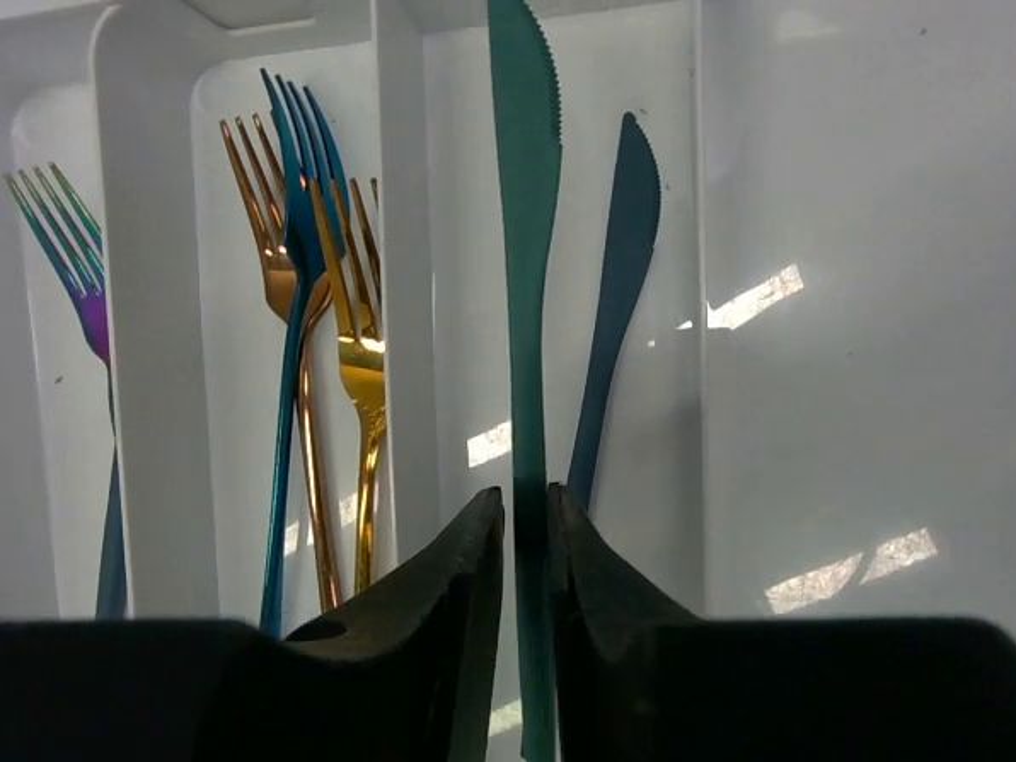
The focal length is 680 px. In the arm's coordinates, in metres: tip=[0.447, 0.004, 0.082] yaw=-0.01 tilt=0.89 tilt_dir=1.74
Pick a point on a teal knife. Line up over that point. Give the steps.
Teal knife: pixel (638, 196)
Where the gripper would land: (569, 478)
Error right in the picture ≈ 0.021 m
Error up in the picture ≈ 0.080 m
Picture right, in the arm's axes = (cos(yaw), sin(yaw)) = (cos(-0.01), sin(-0.01)) = (1.000, -0.010)
Picture up, in the arm's axes = (-sin(yaw), cos(yaw)) = (0.010, 1.000)
Move = error right × picture right + error up × picture up = 0.021 × (1.000, -0.010) + 0.080 × (0.010, 1.000) = (0.022, 0.080) m
Target = tip + move = (0.447, 0.004) + (0.022, 0.080) = (0.469, 0.084) m
Distance to move = √(0.022² + 0.080²) = 0.083 m
Lined up already (within 0.02 m)? 0.083 ≥ 0.02, so no
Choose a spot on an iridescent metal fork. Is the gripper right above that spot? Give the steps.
Iridescent metal fork: pixel (77, 263)
Where the gripper would land: (569, 478)
Error right in the picture ≈ -0.166 m
Error up in the picture ≈ 0.071 m
Picture right, in the arm's axes = (cos(yaw), sin(yaw)) = (cos(-0.01), sin(-0.01)) = (1.000, -0.010)
Picture up, in the arm's axes = (-sin(yaw), cos(yaw)) = (0.010, 1.000)
Move = error right × picture right + error up × picture up = -0.166 × (1.000, -0.010) + 0.071 × (0.010, 1.000) = (-0.165, 0.073) m
Target = tip + move = (0.447, 0.004) + (-0.165, 0.073) = (0.282, 0.077) m
Distance to move = √((-0.165)² + 0.073²) = 0.180 m
Lined up (within 0.02 m)? 0.180 ≥ 0.02, so no
